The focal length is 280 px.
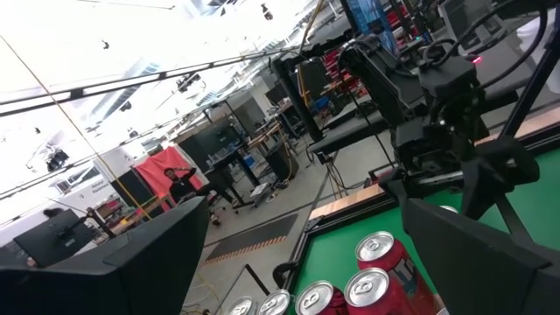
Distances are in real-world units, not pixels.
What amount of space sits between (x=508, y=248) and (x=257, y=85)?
5388 mm

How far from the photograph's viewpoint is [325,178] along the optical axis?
385.7 cm

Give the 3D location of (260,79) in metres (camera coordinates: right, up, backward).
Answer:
(-0.411, 1.499, -5.252)

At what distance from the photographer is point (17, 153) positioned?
389.4 centimetres

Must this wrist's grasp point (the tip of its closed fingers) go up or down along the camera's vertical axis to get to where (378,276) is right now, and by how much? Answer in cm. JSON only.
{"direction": "down", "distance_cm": 11.1}

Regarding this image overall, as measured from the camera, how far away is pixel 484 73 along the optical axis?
0.99 m

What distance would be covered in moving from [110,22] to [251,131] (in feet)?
8.57

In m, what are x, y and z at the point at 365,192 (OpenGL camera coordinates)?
(0.257, -0.102, -0.881)

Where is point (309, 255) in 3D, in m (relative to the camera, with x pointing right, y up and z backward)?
(0.073, -0.261, -0.773)

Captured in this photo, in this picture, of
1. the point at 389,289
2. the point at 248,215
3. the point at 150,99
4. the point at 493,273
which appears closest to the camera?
the point at 493,273

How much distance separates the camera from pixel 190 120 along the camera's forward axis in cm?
503.3

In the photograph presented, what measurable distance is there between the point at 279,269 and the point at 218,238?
12.247 feet

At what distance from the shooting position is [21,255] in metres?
2.36

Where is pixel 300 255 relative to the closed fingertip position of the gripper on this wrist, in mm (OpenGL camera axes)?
(39, -240, -663)

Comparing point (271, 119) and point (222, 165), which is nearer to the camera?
point (222, 165)

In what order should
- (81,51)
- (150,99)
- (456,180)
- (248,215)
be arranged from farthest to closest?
(150,99)
(248,215)
(81,51)
(456,180)

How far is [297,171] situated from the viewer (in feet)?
16.04

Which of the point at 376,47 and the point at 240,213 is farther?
the point at 240,213

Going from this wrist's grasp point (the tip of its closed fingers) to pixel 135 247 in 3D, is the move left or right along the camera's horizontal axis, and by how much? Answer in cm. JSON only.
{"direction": "left", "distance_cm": 4.4}

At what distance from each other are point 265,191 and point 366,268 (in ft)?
14.37

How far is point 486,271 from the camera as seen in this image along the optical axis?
6.9cm

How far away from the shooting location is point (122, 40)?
359.1cm

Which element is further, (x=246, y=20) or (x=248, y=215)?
(x=246, y=20)

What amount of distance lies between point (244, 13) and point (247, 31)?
0.908 feet

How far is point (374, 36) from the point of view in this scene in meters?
0.58

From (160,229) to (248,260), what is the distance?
316.4cm

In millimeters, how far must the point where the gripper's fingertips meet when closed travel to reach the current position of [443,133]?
313
